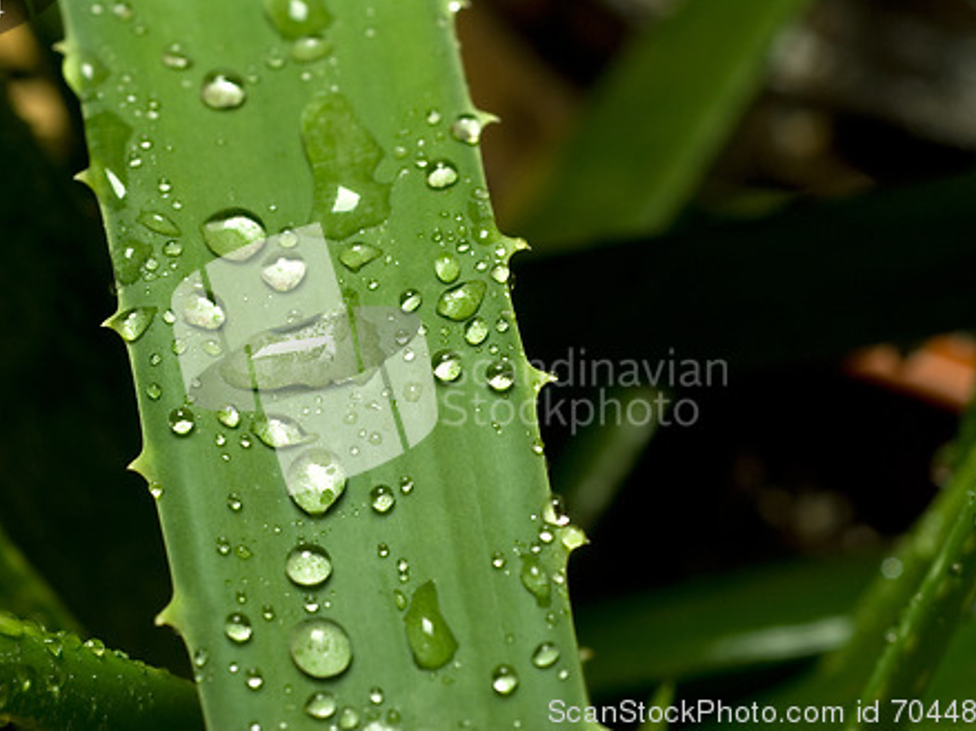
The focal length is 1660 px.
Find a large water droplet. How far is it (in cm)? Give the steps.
Position in the image: (343, 167)
Edge pixels: (325, 96), (356, 232)
Apparent size = sqrt((356 - 325)**2 + (232 - 96)**2) = 139 px
Actual size ~ 1.6 cm
Depth = focal length * actual size / apparent size = 1660 * 1.6 / 139 = 19.1 cm
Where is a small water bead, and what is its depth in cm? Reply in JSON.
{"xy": [427, 629], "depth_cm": 17.7}
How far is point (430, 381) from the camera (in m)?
0.181
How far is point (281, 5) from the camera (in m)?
0.189
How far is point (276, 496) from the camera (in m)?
0.178
